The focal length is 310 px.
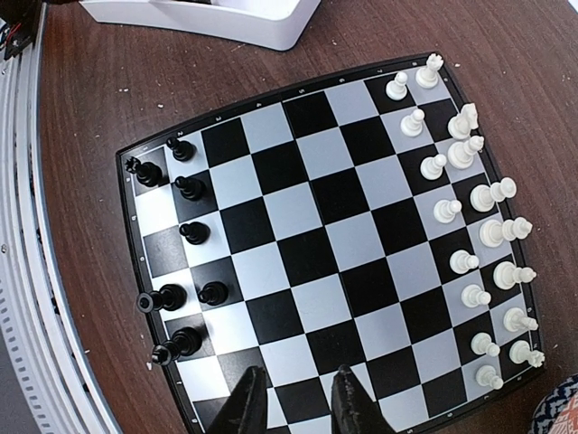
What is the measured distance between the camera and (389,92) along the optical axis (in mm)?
205

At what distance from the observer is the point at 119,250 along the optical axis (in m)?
0.224

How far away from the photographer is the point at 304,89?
0.214 meters

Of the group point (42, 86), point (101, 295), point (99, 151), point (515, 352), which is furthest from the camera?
point (42, 86)

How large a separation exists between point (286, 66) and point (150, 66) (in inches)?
5.28

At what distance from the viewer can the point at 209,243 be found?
0.201 meters

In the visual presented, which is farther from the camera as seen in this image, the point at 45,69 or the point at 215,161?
the point at 45,69

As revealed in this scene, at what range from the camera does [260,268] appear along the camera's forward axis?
0.644 ft

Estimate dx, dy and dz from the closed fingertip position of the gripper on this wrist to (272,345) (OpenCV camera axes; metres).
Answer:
(-0.016, 0.031, 0.096)

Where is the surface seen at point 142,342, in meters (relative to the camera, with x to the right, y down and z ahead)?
(-0.121, 0.102, 0.211)

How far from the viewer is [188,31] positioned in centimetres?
25.0

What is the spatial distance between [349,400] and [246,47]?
0.269m

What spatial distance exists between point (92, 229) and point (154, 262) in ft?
0.276

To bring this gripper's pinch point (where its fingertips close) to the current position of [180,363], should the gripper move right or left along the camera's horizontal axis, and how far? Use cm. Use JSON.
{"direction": "left", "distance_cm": 8.2}

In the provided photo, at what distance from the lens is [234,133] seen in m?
0.213

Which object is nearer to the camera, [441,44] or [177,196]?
[177,196]

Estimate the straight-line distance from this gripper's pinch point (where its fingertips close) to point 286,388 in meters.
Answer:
0.110

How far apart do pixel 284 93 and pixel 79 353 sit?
28.6 centimetres

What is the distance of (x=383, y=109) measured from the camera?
207 mm

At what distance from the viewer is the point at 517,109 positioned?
8.52 inches

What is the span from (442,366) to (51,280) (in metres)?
0.338

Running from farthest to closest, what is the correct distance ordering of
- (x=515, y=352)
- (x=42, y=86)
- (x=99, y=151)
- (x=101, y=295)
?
(x=42, y=86) → (x=99, y=151) → (x=101, y=295) → (x=515, y=352)

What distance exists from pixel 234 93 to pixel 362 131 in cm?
11.0

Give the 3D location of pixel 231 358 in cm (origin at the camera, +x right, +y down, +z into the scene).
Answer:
(-4.2, 9.6, 18.8)

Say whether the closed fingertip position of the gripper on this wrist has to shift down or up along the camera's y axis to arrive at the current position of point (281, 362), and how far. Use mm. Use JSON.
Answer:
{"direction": "down", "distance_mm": 42}

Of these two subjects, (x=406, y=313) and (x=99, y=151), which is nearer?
(x=406, y=313)

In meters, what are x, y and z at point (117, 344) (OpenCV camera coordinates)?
(-0.147, 0.109, 0.212)
